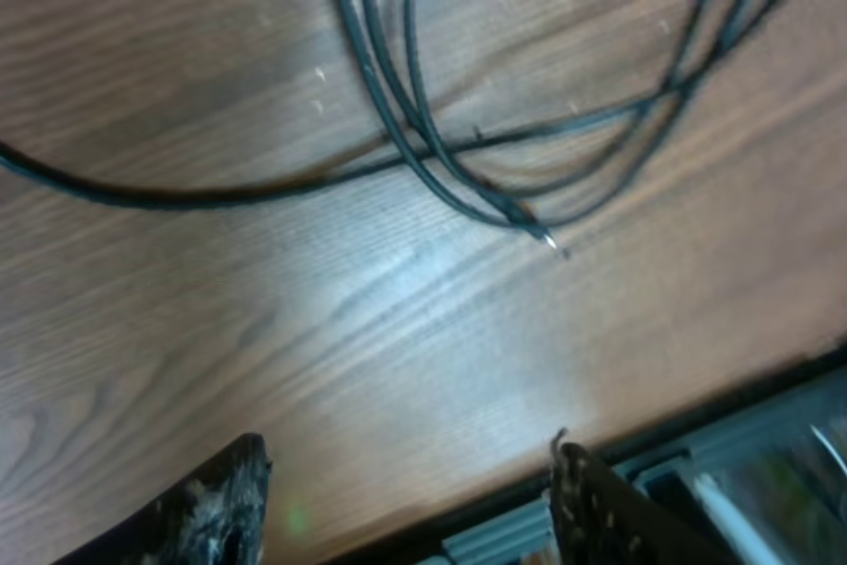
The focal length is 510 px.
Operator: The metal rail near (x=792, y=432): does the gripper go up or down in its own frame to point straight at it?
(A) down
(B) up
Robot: (A) down
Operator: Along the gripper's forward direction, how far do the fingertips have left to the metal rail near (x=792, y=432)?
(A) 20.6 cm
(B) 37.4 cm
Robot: (A) 20.6 cm
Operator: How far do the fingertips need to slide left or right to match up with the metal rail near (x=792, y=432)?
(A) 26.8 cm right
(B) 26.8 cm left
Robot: (A) 26.8 cm right
